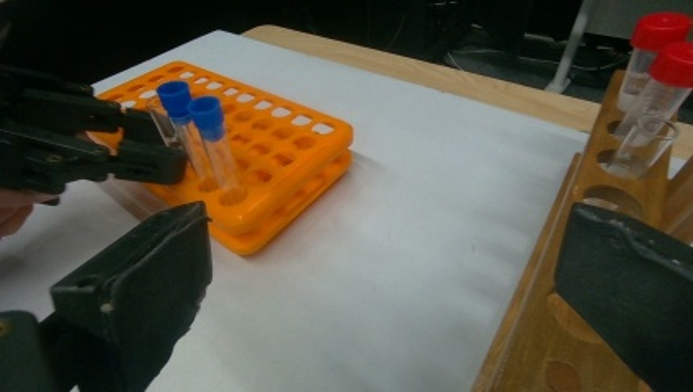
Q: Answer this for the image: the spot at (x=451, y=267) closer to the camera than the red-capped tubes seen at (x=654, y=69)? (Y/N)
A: N.
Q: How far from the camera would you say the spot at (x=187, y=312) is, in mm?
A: 76
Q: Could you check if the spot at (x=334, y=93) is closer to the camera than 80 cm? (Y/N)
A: Y.
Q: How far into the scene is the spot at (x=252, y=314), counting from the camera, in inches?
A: 8.6
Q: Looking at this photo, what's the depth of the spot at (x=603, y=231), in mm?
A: 72
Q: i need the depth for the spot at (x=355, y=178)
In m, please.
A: 0.301
